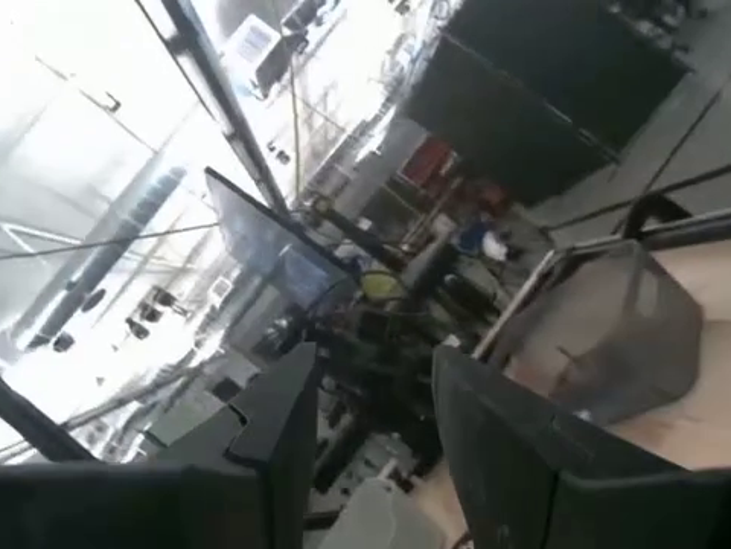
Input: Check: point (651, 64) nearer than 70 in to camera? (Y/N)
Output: N
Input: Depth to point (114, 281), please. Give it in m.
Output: Approximately 3.609 m
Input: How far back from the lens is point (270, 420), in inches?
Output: Approximately 2.7 in
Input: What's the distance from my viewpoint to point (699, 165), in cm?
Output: Approximately 287.5 cm
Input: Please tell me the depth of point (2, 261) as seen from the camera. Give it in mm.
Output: Approximately 2912 mm
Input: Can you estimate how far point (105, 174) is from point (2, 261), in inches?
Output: Approximately 33.6 in
